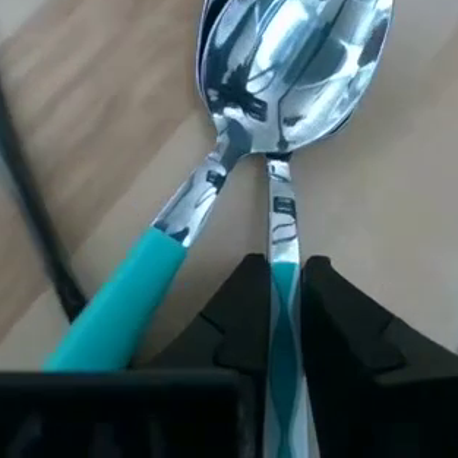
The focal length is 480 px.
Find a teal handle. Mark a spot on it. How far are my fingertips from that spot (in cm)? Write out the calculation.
Where the fingertips would meet: at (283, 278), depth ≈ 10.9 cm
Teal handle: at (103, 338), depth ≈ 8.2 cm
Ahead = object depth - fingertip depth = 8.2 - 10.9 = -2.7 cm
Right of the fingertips ≈ -3.4 cm
Down from the fingertips ≈ 0.6 cm
Distance = √(ahead² + right² + down²) = √((-2.7)² + (-3.4)² + 0.6²) = 4.4 cm
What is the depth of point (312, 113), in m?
0.102
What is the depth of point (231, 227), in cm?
9.9
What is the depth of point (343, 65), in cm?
10.2
